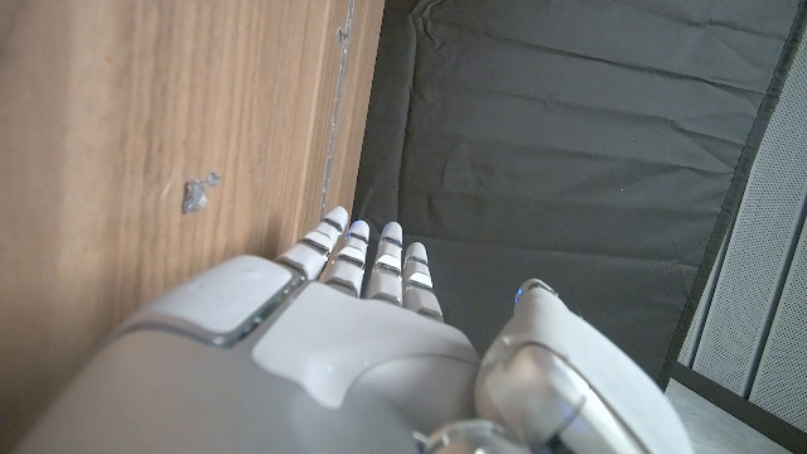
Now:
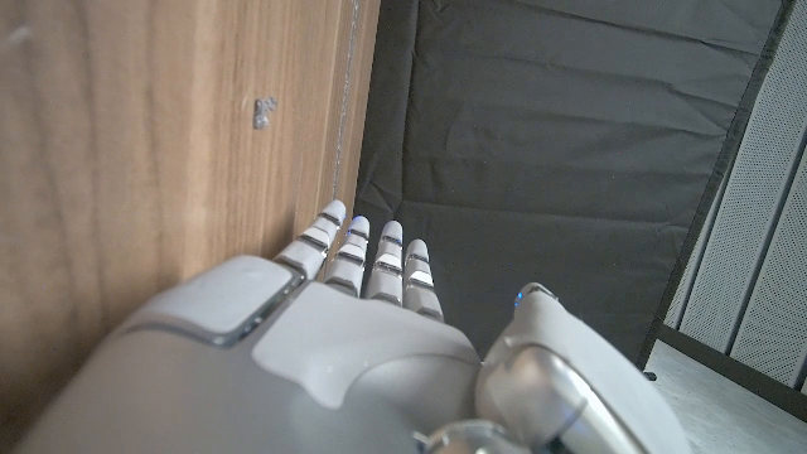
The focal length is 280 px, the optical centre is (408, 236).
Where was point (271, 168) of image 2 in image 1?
[216, 245]
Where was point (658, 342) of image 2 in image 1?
[671, 381]
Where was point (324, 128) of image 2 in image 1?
[301, 178]
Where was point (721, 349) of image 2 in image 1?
[739, 392]
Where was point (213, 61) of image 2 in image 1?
[104, 162]
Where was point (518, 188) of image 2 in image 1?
[518, 223]
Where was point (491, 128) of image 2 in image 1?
[489, 162]
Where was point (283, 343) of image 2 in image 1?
on the gripper
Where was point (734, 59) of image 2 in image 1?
[739, 98]
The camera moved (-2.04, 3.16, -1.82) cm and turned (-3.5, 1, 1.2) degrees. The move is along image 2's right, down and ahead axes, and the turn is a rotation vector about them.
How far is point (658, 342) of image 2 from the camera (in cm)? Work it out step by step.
In image 1: (671, 381)
Lens distortion: small, but non-square pixels can throw off triangulation
Depth ~ 130.0 cm
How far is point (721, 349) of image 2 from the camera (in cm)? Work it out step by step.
In image 1: (739, 392)
Lens distortion: small, but non-square pixels can throw off triangulation
Depth ~ 115.5 cm
